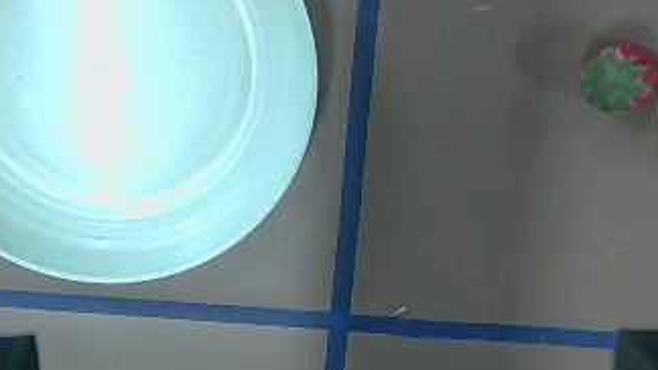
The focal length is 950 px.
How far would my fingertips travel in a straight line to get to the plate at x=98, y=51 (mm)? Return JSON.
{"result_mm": 295}
